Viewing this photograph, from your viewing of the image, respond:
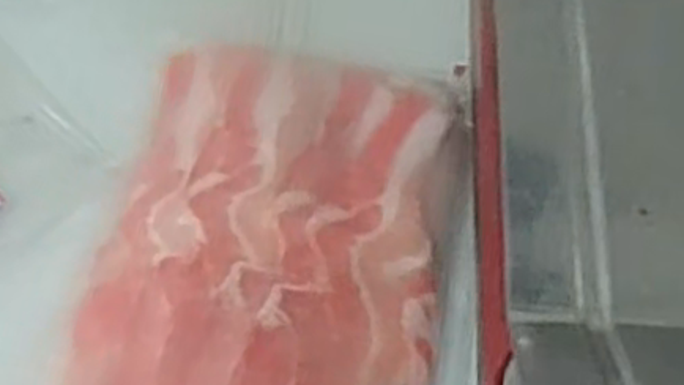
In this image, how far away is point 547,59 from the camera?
460mm

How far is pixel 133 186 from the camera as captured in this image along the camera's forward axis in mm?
528

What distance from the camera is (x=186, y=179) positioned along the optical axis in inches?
20.40

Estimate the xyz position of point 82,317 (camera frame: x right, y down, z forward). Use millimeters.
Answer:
(-118, 57, 495)

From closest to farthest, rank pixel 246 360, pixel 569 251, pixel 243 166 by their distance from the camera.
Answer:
pixel 569 251 → pixel 246 360 → pixel 243 166

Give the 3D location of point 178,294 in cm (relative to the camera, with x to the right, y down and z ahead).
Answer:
(-7.2, 4.5, 47.9)

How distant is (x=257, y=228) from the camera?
49.7 centimetres

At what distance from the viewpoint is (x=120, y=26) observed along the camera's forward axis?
0.587 m

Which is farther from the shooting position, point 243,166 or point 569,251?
point 243,166

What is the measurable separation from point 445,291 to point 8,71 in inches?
10.18

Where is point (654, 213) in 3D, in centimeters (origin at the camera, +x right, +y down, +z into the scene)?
(12.1, 0.8, 42.1)

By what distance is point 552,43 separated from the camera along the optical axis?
46.5 cm

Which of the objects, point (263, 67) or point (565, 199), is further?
point (263, 67)

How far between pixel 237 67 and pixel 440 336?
0.595ft

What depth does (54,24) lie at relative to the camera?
59.0 centimetres

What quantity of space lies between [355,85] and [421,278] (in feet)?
0.370

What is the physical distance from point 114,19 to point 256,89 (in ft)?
0.311

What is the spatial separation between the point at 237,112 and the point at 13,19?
145 millimetres

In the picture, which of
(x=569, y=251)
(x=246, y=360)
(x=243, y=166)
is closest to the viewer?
(x=569, y=251)

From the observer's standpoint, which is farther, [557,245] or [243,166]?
[243,166]

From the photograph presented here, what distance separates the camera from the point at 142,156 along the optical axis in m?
0.539

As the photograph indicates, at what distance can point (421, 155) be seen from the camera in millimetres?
534

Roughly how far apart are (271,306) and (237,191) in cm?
6.5
